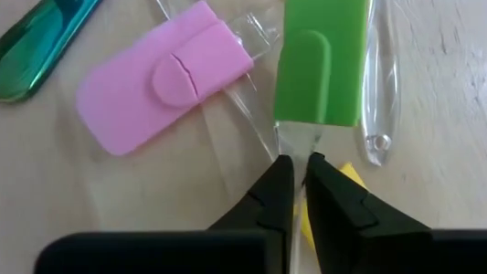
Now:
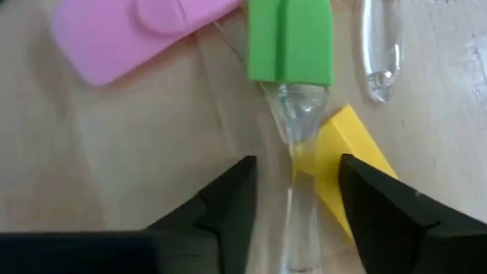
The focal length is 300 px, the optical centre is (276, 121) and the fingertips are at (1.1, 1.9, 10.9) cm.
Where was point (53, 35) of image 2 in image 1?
[77, 109]
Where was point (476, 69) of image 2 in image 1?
[478, 117]
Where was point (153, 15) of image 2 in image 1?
[166, 89]
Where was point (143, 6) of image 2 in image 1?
[158, 81]
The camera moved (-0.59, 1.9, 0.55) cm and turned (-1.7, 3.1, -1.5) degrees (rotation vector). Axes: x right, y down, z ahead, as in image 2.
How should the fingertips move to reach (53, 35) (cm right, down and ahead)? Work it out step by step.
Same point in image 1: (77, 109)
Lens distortion: small
Without the rotation = (77, 109) rotated by (1.7, -3.1, 1.5) degrees = (53, 94)
Shift in y = 94 - 35 = 59 px
Pixels from centre = 94 - 121 = -27 px
Depth = (focal length · move down - pixels from centre · move ahead) / shift = (300 · 1.9 - (-27) · 0.55) / 59 = (570 - (-14.85)) / 59 = 584.85 / 59 = 9.9 cm
Right of the camera = (x - centre x) · depth / focal length = (53 - 276) · 9.9 / 300 = -7.4 cm
Down from the camera = (y - centre y) · depth / focal length = (35 - 121) · 9.9 / 300 = -2.8 cm
Offset = (right, down, depth) - fingertips = (-7.4, -2.8, 9.9) - (1.1, 1.9, 10.9) = (-8.5, -4.7, -1.0) cm
Between the fingers? no
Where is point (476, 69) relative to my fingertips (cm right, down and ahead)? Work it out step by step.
Same point in image 1: (478, 117)
Lens distortion: small
Without the rotation = (478, 117) rotated by (1.7, -3.1, 1.5) degrees = (455, 113)
Shift in y = 113 - 69 = 44 px
Pixels from centre = 113 - 121 = -8 px
Depth = (focal length · move down - pixels from centre · move ahead) / shift = (300 · 1.9 - (-8) · 0.55) / 44 = (570 - (-4.4)) / 44 = 574.4 / 44 = 13.1 cm
Right of the camera = (x - centre x) · depth / focal length = (476 - 276) · 13.1 / 300 = 8.7 cm
Down from the camera = (y - centre y) · depth / focal length = (69 - 121) · 13.1 / 300 = -2.3 cm
Offset = (right, down, depth) - fingertips = (8.7, -2.3, 13.1) - (1.1, 1.9, 10.9) = (7.6, -4.2, 2.2) cm
Between the fingers? no
